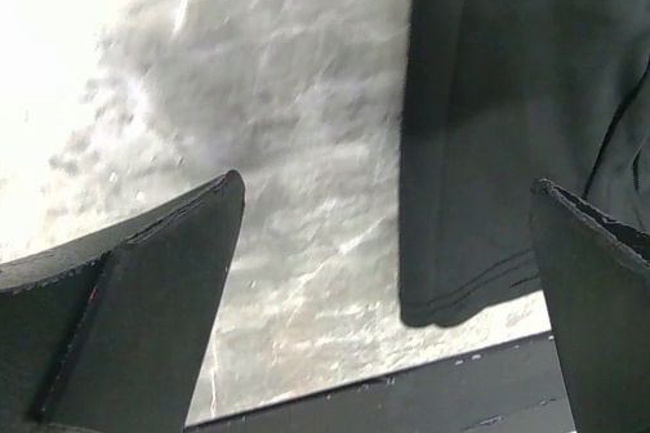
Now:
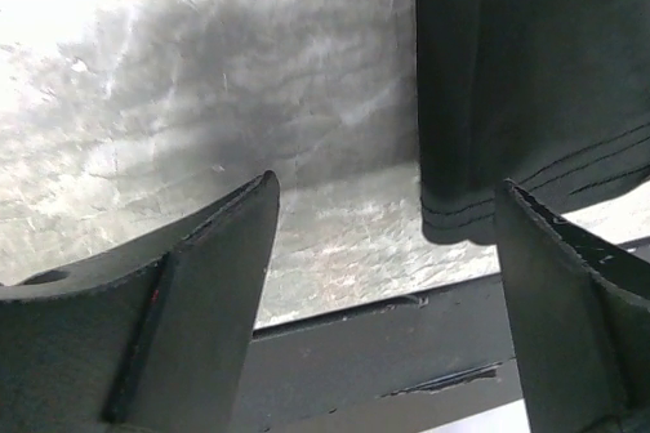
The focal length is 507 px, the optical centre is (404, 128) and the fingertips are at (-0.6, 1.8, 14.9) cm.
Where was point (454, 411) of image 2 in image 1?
out of view
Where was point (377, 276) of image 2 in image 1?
[356, 361]
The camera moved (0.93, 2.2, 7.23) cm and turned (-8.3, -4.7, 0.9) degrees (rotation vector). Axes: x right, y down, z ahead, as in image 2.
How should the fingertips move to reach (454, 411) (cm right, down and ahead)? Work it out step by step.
In image 1: out of view, so can't triangulate
Depth ≈ 27.2 cm
Right of the camera ≈ 2.7 cm
Down from the camera ≈ 15.4 cm
From the fingertips = (right, down, depth) − fingertips = (2.7, 15.4, 27.2) − (-0.6, 1.8, 14.9) = (3.3, 13.6, 12.3) cm
Is that point where the fingertips would close? no
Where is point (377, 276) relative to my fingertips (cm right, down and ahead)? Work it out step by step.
In image 1: (356, 361)
Lens distortion: small
Without the rotation = (356, 361) rotated by (8.3, 4.7, -0.9) degrees = (402, 277)
Parallax in x = 402 − 377 = 25 px
Pixels from centre = 402 − 404 = -2 px
Depth = (focal length × move right − pixels from centre × move ahead) ÷ parallax = (507 × 0.93 − (-2) × 7.23) ÷ 25 = (471.51 − (-14.46)) ÷ 25 = 485.97 ÷ 25 = 19.4 cm
Right of the camera = (x − centre x) × depth ÷ focal length = (377 − 404) × 19.4 ÷ 507 = -1.0 cm
Down from the camera = (y − centre y) × depth ÷ focal length = (276 − 128) × 19.4 ÷ 507 = 5.7 cm
From the fingertips = (right, down, depth) − fingertips = (-1.0, 5.7, 19.4) − (-0.6, 1.8, 14.9) = (-0.4, 3.9, 4.5) cm
Is that point where the fingertips would close? no
